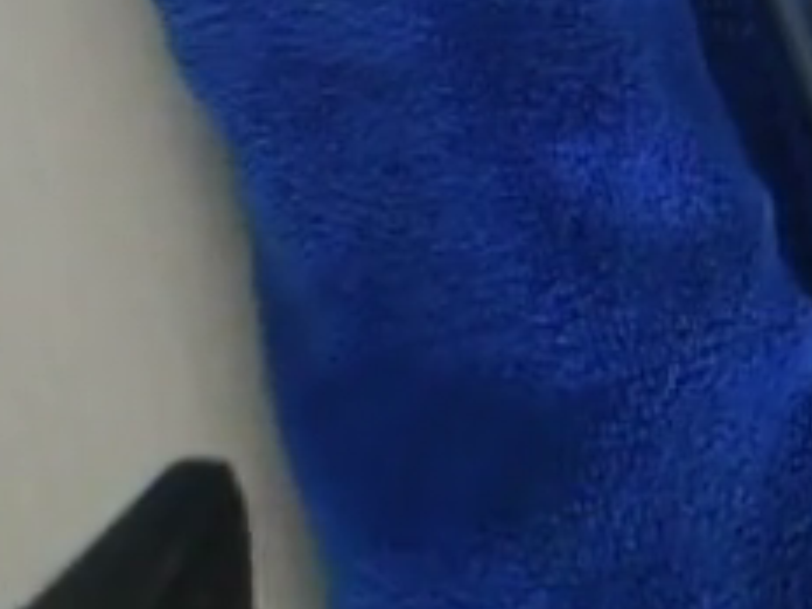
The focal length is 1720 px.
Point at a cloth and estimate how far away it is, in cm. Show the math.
Location: (579, 449)
Opposite edges: (266, 343), (772, 203)
Size in pixels = √((772 − 266)² + (343 − 203)²) = 525 px
Physical size ≈ 6.1 cm
Distance = focal length × physical size ÷ size in pixels = 1720 × 6.1 ÷ 525 = 20.0 cm
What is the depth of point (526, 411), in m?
0.19
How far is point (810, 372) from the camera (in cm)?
20.3
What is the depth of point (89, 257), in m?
0.22
